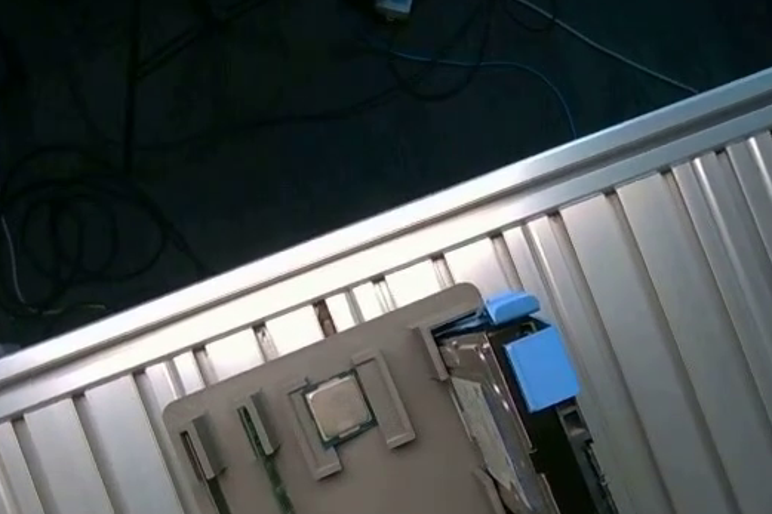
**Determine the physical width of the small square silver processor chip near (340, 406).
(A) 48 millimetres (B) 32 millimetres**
B

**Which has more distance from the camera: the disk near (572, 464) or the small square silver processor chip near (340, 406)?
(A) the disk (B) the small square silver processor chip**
B

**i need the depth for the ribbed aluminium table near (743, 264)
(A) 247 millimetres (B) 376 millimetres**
B

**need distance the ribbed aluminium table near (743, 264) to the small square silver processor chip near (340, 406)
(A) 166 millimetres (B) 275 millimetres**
B

